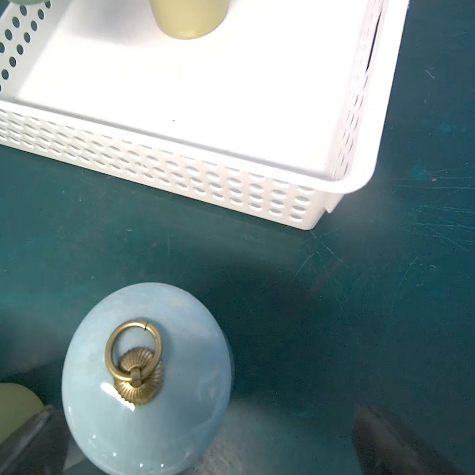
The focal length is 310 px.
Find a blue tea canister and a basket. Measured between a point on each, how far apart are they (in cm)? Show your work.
Blue tea canister: pixel (146, 374), depth: about 13.4 cm
Basket: pixel (237, 118), depth: about 28.7 cm
Offset in the image plane: about 17.4 cm
Depth offset = 28.7 - 13.4 = 15.3 cm
Straight-line distance = sqrt(offset in the image plane^2 + depth offset^2) = sqrt(17.4^2 + 15.3^2) = 23.2 cm
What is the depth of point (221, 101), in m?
0.294
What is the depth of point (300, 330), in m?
0.228
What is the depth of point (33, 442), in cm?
8.1
